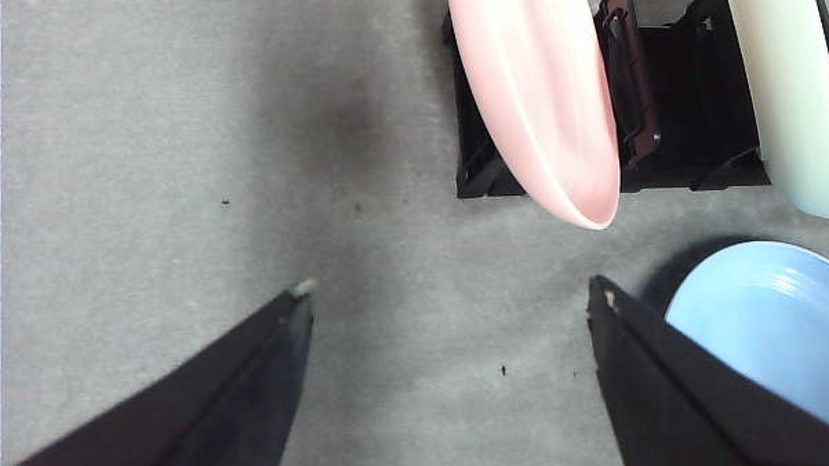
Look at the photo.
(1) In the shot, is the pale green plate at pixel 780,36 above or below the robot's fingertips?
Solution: Above.
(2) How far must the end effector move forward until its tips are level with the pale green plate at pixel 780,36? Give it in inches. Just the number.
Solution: 7.1
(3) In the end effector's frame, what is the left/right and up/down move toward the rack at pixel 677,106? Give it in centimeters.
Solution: right by 15.1, then down by 5.1
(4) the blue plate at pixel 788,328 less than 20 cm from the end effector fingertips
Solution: Nope.
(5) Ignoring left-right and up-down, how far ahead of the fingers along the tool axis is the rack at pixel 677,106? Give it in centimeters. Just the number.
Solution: 30.1
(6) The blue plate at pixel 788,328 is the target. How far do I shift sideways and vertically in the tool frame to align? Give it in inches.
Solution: right by 8.3, then down by 6.9
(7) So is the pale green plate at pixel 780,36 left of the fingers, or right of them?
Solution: right
